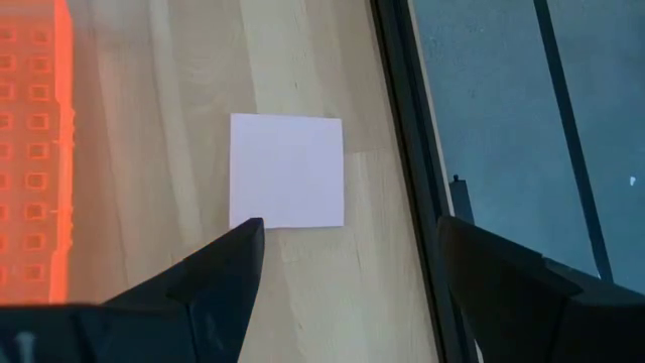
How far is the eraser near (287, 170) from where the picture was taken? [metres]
0.224

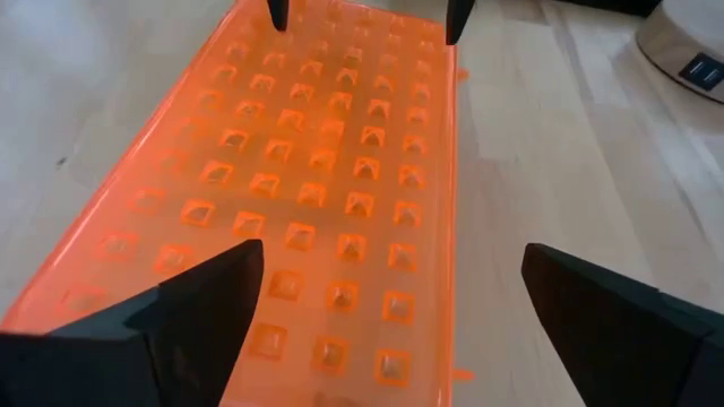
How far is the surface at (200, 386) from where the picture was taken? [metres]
0.075

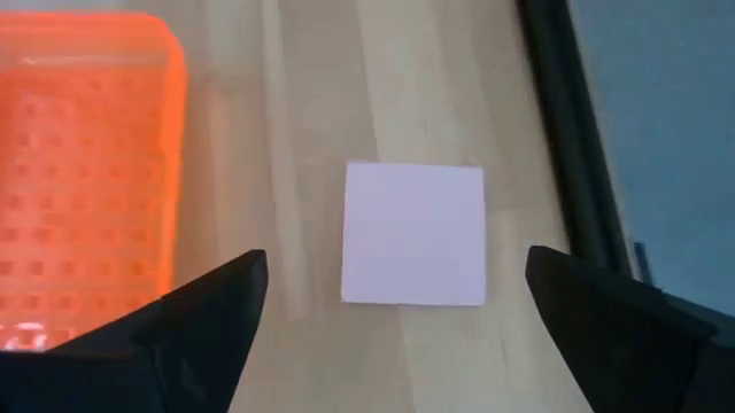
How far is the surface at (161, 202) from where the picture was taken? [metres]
0.203

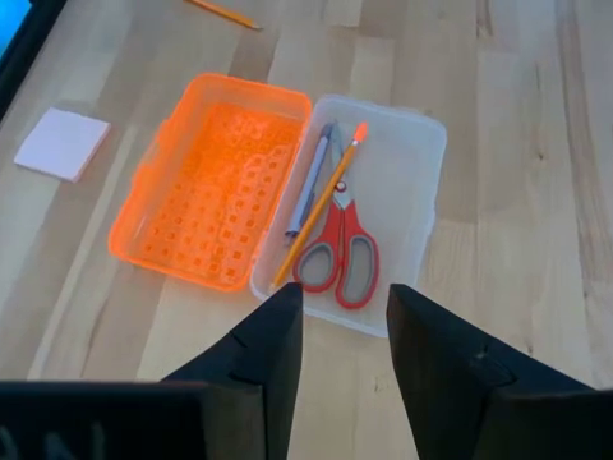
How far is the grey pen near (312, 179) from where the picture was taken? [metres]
0.407

